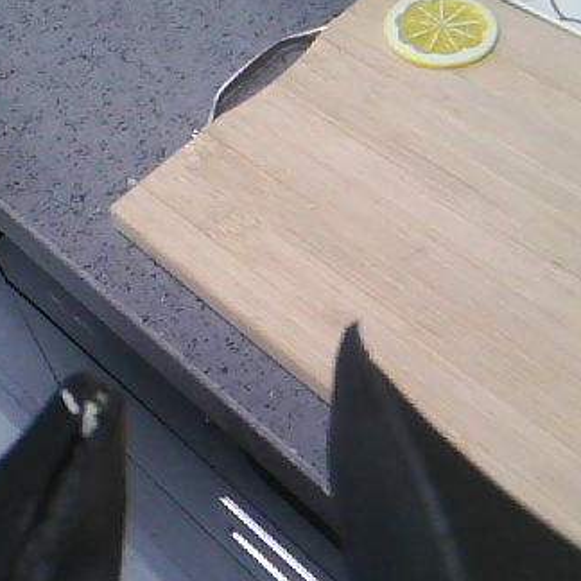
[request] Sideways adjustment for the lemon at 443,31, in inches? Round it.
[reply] right 5
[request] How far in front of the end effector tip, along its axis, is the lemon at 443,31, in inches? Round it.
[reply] 15
